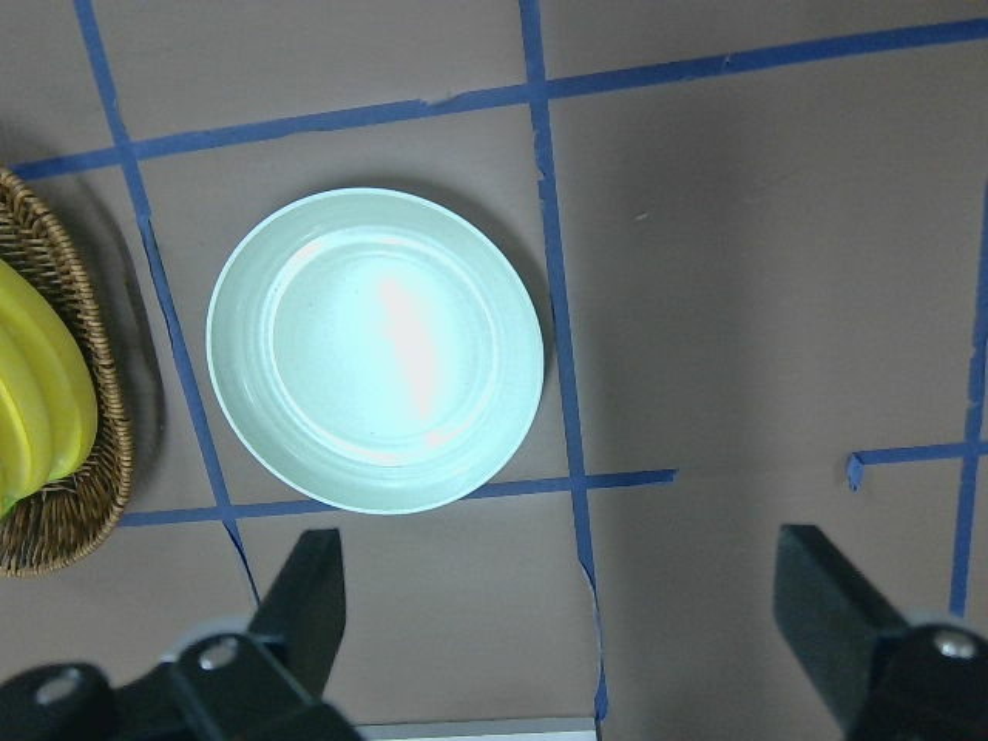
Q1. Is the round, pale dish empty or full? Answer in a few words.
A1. It's empty

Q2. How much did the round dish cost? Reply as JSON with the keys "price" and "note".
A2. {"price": null, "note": "The photo doesn't show what the dish cost."}

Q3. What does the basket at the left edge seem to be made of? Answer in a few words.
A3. Woven wicker

Q4. how wide would u say the plate at 375,352 is
Measure in millimeters.
A4. 197mm.

